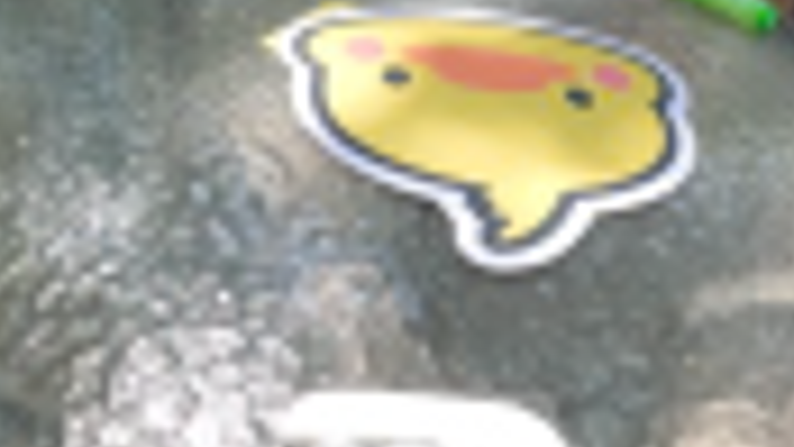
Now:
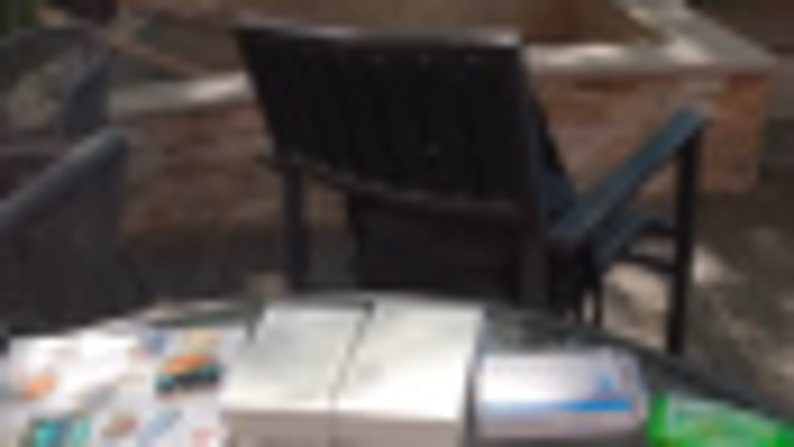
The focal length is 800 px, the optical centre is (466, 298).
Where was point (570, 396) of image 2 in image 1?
out of view
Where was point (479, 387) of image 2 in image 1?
out of view
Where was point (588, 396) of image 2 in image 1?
out of view
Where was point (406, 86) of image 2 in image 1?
out of view
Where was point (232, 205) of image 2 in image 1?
out of view
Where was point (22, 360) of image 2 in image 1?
out of view
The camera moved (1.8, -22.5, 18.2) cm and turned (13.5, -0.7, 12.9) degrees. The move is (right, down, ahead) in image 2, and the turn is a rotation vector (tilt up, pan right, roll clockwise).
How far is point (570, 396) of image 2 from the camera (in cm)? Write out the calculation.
Same point in image 1: out of view, so can't triangulate
Depth by eye ≈ 48.3 cm
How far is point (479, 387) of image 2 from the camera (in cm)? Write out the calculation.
Same point in image 1: out of view, so can't triangulate
Depth by eye ≈ 49.3 cm
